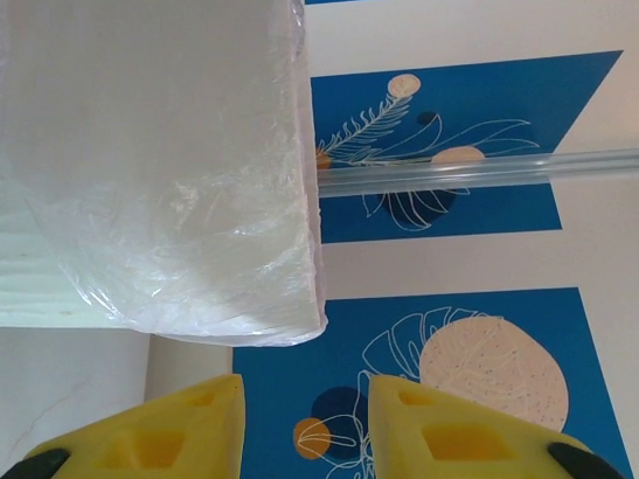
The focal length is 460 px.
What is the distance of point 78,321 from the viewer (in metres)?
0.21

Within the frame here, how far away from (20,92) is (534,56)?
68.8 cm

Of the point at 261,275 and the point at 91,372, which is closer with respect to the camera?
the point at 261,275

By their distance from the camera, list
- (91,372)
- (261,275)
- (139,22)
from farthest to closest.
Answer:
(91,372)
(261,275)
(139,22)

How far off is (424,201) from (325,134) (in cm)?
24.6

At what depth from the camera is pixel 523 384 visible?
2.532 feet

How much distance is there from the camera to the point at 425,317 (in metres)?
0.82

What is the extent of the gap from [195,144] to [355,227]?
761 mm

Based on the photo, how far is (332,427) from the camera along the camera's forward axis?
0.75 metres

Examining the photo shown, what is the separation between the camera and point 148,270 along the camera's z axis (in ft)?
0.52

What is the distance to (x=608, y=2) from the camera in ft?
1.91

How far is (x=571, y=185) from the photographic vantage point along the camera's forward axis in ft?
2.96

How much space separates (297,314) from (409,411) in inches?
4.50

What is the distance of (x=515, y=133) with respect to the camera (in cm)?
82.0

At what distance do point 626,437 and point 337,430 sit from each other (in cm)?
45.0

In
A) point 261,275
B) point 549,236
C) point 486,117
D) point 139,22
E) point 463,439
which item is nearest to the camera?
point 463,439

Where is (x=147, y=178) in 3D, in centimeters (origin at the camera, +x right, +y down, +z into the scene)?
(-5.3, -1.9, 13.8)

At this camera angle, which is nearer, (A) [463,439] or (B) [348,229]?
(A) [463,439]

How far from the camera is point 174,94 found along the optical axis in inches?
5.19

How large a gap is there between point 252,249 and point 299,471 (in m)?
0.67

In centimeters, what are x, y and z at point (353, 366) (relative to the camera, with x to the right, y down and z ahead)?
(5.7, 21.5, 78.9)

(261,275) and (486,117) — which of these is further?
(486,117)

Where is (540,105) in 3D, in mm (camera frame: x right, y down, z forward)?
(359, -218, 754)
